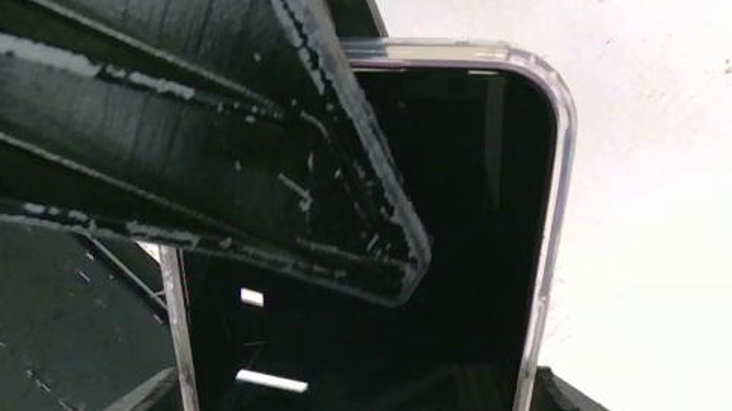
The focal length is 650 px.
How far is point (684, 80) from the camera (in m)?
0.263
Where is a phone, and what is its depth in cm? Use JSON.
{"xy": [357, 399], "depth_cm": 14.5}
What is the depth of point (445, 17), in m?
0.278
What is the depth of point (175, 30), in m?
0.090
